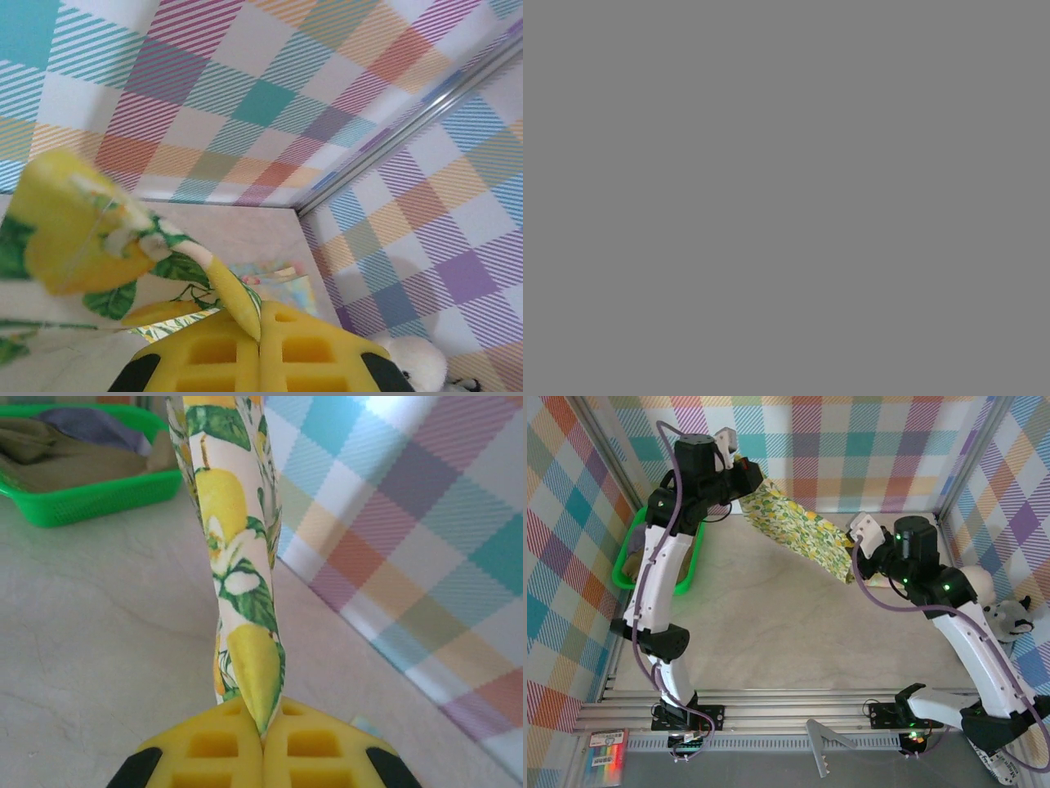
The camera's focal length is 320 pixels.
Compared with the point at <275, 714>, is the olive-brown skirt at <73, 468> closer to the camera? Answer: No.
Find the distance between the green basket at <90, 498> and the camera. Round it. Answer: 0.56 meters.
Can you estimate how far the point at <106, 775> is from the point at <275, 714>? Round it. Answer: 0.41 meters.
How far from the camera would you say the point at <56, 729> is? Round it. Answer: 0.40 meters.
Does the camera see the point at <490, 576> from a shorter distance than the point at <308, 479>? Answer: Yes.
